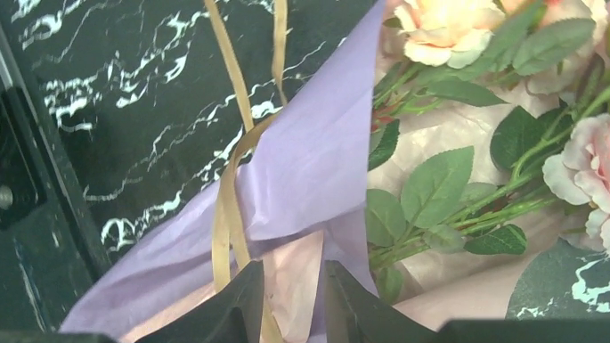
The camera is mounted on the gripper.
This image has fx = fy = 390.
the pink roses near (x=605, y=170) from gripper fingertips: 168 millimeters
